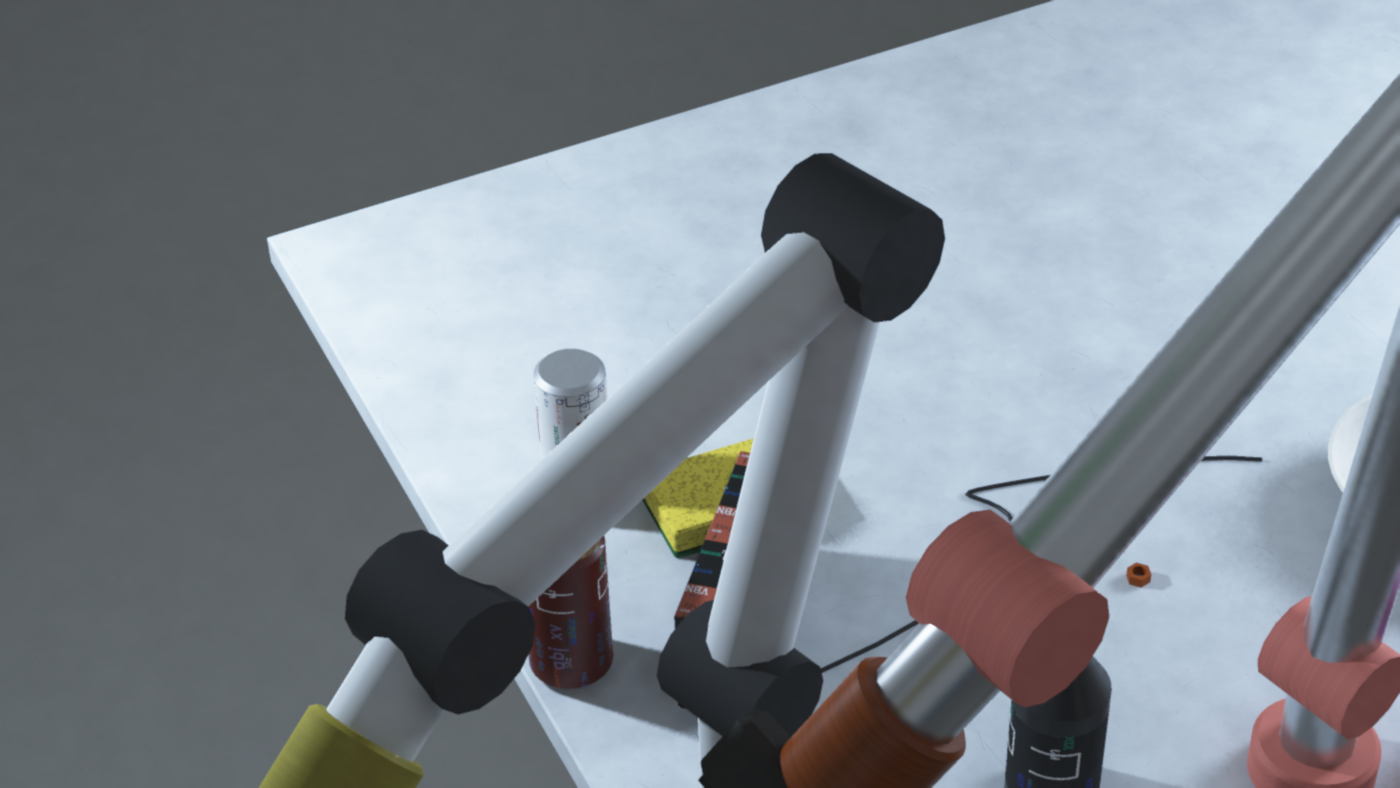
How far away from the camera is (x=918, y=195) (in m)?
2.202

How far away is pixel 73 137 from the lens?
3.881 m

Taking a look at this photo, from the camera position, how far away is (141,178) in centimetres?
379.6

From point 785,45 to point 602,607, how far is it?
7.871ft

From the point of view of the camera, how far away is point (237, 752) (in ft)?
9.647

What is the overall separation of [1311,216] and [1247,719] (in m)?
0.591

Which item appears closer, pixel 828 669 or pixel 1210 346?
pixel 1210 346

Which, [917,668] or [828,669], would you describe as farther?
[828,669]

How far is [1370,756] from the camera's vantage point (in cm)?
167.0

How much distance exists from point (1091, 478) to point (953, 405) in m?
0.807

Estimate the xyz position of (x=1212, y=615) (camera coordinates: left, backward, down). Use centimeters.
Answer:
(-37.1, -181.7, 16.0)

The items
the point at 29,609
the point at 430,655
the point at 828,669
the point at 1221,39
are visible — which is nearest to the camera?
the point at 430,655

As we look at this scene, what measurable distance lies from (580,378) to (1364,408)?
0.603 metres

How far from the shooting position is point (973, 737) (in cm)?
173.6

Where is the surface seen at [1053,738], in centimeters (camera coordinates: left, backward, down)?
(-22.8, -161.5, 22.2)

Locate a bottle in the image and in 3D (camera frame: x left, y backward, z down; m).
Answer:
(1061, 735), at (-0.232, -1.612, 0.219)

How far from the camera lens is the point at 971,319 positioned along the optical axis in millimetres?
2073

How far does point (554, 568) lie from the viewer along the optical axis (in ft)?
4.332
